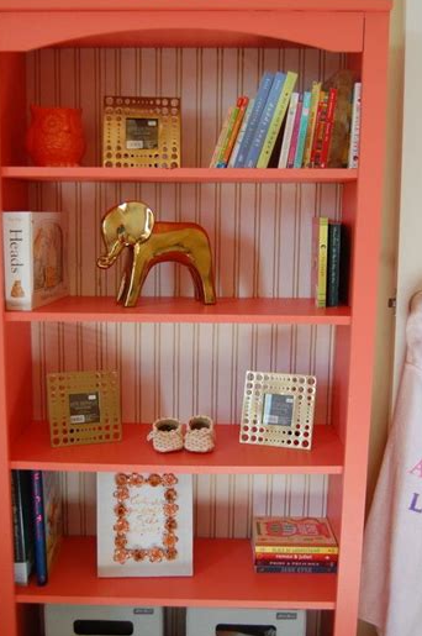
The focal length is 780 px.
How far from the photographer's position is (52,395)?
6.25 ft

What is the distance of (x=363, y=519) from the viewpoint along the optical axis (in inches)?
71.1

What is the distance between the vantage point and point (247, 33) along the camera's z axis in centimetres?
171

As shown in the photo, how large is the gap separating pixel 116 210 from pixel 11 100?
0.36m

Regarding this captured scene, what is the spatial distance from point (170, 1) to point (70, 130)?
0.37 m

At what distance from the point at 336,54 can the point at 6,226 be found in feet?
3.05

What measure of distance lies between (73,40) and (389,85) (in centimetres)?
80

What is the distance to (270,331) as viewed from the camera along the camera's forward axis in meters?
2.07

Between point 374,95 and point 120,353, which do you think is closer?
point 374,95

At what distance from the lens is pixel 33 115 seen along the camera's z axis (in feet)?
5.94

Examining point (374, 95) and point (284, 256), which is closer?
point (374, 95)

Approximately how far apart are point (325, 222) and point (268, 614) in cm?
97

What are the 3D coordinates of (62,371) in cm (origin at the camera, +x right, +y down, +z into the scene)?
(-40, 14, 209)

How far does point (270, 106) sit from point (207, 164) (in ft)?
1.04

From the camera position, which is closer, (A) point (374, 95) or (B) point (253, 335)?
(A) point (374, 95)

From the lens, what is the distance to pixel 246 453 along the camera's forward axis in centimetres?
187

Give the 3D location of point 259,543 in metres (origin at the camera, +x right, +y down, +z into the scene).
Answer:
(0.12, 0.57, 1.96)

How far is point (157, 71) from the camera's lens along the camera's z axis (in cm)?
199

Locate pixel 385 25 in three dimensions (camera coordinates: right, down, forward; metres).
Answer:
(0.36, -0.61, 1.66)

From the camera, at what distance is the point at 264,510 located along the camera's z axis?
2.15 metres

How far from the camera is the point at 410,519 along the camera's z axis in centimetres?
194
